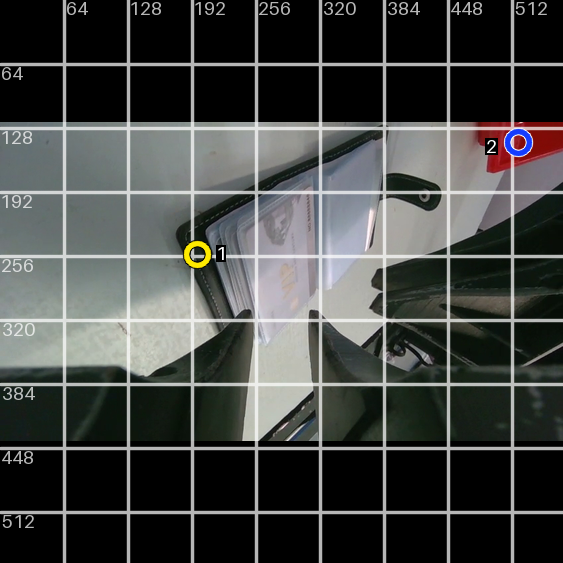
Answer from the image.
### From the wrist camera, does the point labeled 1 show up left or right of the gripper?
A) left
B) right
A) left

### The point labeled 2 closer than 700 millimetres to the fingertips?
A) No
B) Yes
B) Yes

